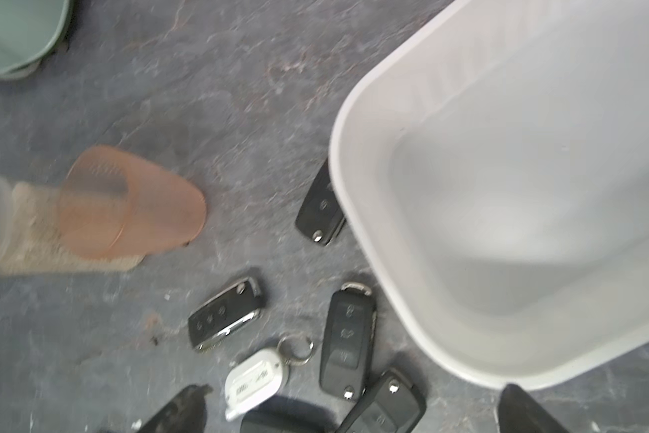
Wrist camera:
### Would lifting the translucent orange plastic cup straight up in the picture leave it on the right side of the image?
no

### Which side of the translucent orange plastic cup would you tap to send it away from the middle of the picture, left or right?
right

### Looking from the bottom of the picture upward, is the translucent orange plastic cup seen earlier than the car key @ <350, 320>?
no

